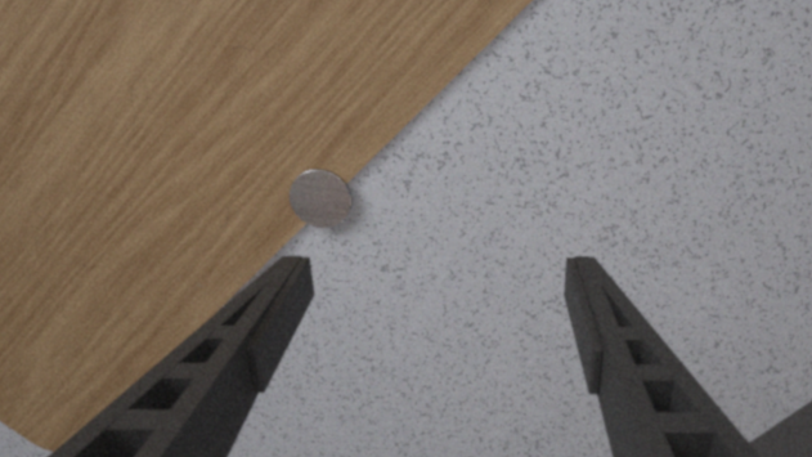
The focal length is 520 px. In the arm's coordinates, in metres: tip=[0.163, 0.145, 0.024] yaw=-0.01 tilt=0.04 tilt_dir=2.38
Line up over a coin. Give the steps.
Coin: at (321, 197)
Where the gripper would land: (460, 170)
Gap right in the picture: about -0.052 m
Gap up in the picture: about -0.011 m
Picture right, in the arm's axes = (cos(yaw), sin(yaw)) = (cos(-0.01), sin(-0.01)) = (1.000, -0.010)
Picture up, in the arm's axes = (-sin(yaw), cos(yaw)) = (0.010, 1.000)
Move = gap right * picture right + gap up * picture up = -0.052 * (1.000, -0.010) + (-0.011) * (0.010, 1.000) = (-0.052, -0.010) m
Target = tip + move = (0.163, 0.145) + (-0.052, -0.010) = (0.111, 0.135) m
Length of the move = sqrt((-0.052)^2 + (-0.010)^2) = 0.053 m
Already lined up (within 0.02 m)? 0.053 >= 0.02, so no
